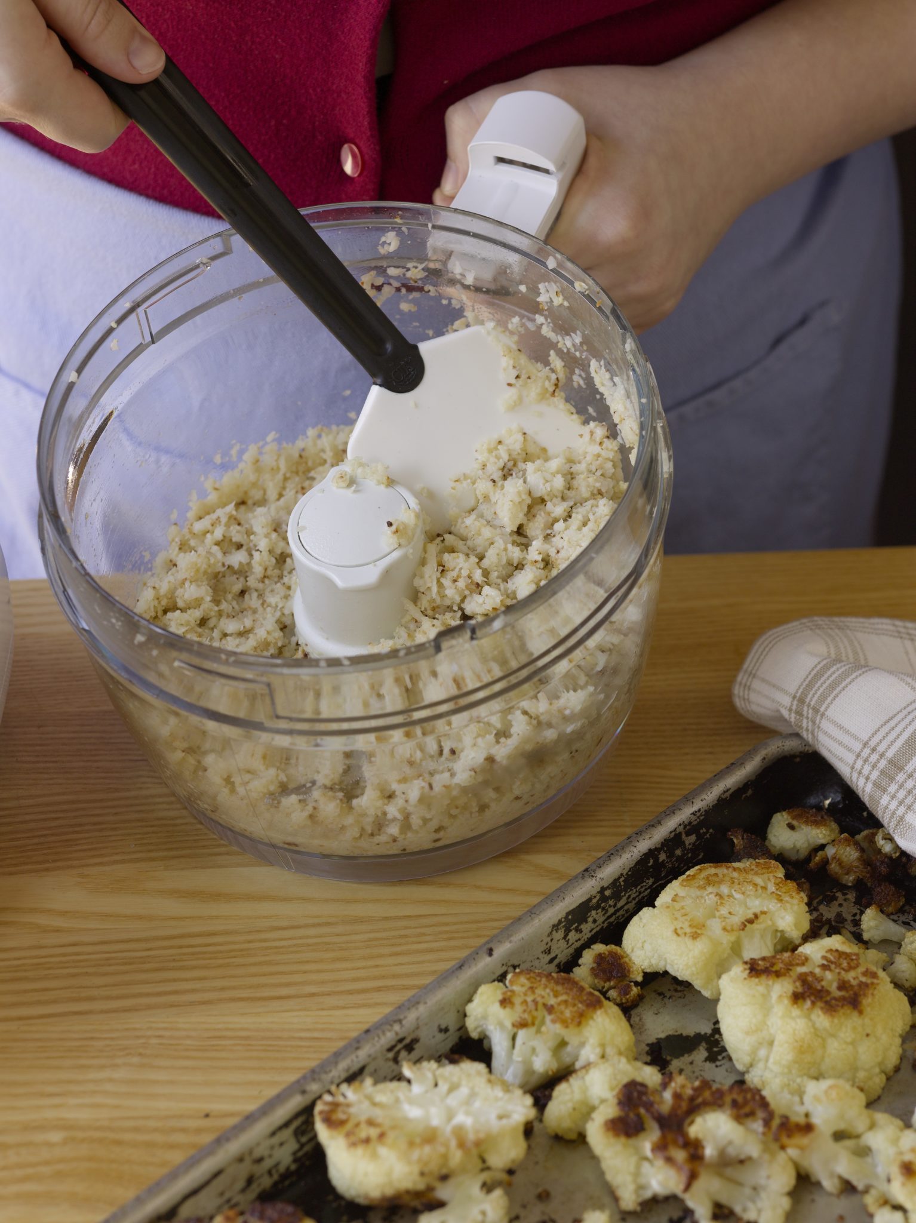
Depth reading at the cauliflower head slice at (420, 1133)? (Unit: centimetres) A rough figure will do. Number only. 51
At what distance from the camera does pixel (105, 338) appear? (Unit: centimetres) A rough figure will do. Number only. 63
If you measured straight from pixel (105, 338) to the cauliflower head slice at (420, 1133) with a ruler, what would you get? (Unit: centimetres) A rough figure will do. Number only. 31
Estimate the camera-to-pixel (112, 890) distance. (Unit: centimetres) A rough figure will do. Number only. 62
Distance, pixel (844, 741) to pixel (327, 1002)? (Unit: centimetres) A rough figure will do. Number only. 21
